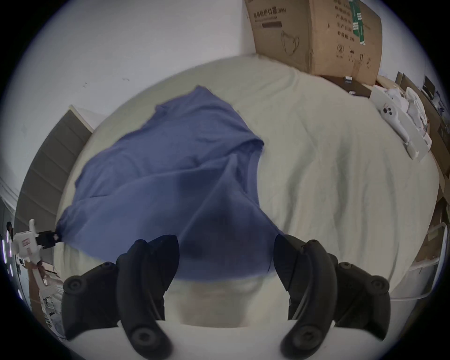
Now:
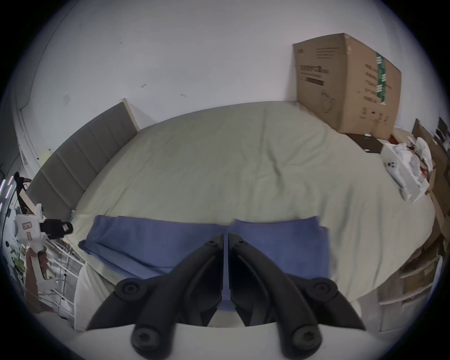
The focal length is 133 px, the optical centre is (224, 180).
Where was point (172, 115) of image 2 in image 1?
[120, 103]
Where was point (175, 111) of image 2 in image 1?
[122, 98]
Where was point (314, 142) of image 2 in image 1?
[276, 86]
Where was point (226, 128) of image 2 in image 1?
[164, 98]
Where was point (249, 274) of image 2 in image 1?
on the gripper
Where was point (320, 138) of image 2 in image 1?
[285, 81]
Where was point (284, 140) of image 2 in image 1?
[230, 91]
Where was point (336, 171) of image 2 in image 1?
[315, 120]
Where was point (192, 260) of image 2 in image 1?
on the gripper
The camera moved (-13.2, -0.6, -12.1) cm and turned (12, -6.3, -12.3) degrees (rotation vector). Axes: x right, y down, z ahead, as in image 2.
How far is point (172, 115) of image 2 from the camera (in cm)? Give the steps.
Match in image 1: (120, 103)
Lens distortion: too large to triangulate
Depth by eye: about 104.1 cm
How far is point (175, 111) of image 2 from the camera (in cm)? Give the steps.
Match in image 1: (122, 98)
Lens distortion: too large to triangulate
Depth by eye: about 101.4 cm
